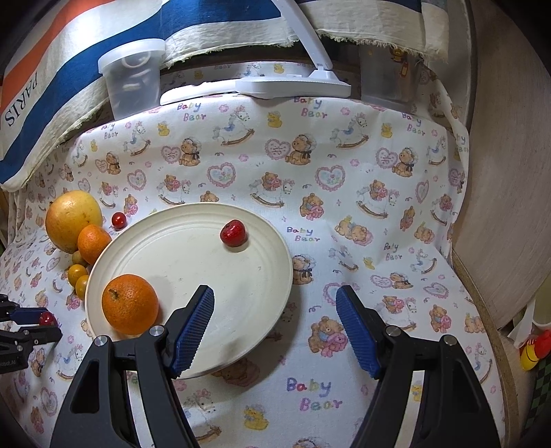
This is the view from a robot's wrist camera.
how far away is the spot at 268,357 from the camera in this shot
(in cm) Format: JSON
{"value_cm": 13.2}
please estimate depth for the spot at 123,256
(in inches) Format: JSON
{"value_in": 7.3}
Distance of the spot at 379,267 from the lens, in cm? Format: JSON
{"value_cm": 24.2}
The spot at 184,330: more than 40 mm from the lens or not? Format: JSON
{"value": true}
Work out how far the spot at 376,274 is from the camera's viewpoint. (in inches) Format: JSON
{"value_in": 9.0}
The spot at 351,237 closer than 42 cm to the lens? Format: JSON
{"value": true}
